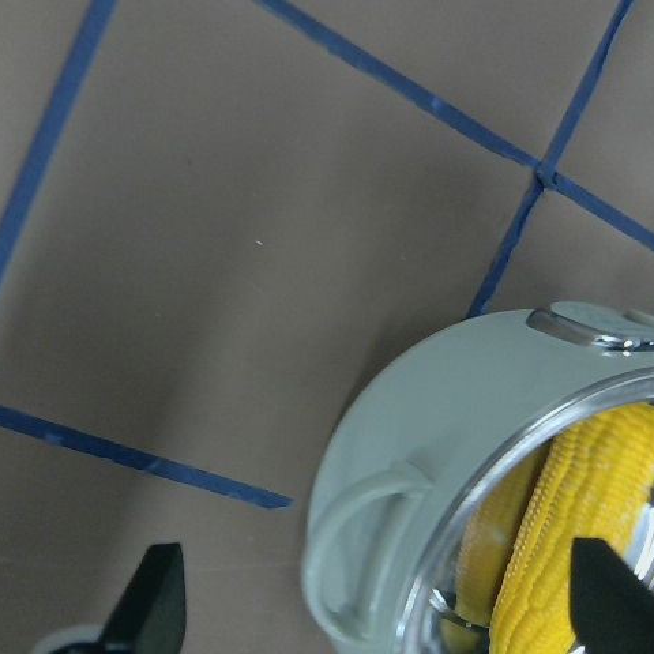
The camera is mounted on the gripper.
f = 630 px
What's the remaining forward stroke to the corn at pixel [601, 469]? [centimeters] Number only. 15.1
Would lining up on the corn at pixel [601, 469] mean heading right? yes
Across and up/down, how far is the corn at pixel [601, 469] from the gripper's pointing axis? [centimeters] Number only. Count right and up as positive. [12.7, -2.9]
